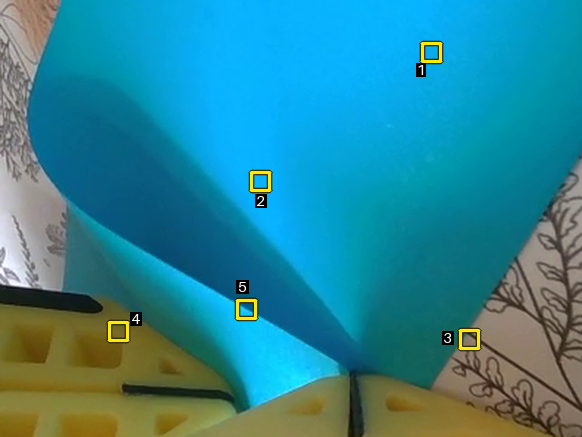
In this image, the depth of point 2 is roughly 0.092 metres.
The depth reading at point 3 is 0.076 metres.
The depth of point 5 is 0.107 metres.
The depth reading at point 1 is 0.064 metres.
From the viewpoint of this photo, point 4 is 0.126 metres away.
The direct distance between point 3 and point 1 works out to 0.038 metres.
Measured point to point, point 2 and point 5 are 0.027 metres apart.
